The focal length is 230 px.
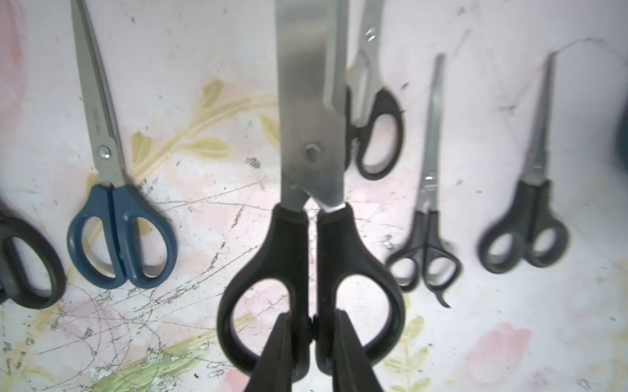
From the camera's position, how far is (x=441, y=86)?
0.468ft

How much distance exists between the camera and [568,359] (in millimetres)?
215

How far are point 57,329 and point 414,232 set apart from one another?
11.29 inches

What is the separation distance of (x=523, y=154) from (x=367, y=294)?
14.3cm

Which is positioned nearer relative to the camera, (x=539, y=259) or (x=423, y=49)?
(x=423, y=49)

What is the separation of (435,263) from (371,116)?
0.384ft

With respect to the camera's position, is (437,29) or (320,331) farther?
(437,29)

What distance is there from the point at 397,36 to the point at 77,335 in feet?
1.02

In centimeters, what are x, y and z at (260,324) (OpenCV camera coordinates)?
(-4.4, 9.8, 18.9)

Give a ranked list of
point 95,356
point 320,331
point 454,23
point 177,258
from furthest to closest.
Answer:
point 95,356 → point 177,258 → point 454,23 → point 320,331

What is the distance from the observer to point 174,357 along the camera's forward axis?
19.5 centimetres

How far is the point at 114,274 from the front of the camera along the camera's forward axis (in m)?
0.17

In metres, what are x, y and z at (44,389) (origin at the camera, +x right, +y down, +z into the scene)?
(-0.234, 0.158, 0.199)

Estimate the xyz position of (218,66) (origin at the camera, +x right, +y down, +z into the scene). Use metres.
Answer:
(-0.055, -0.070, 0.134)

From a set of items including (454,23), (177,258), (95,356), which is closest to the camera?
(454,23)

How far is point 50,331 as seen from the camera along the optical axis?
18.2 cm

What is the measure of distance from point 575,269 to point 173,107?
0.32m

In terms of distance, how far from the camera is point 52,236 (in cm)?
16.0

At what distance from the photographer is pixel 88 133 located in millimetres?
138

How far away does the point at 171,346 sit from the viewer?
19.2cm

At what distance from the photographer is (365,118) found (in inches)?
5.73

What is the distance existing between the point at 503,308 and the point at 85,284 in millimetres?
331

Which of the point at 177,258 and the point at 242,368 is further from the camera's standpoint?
the point at 177,258
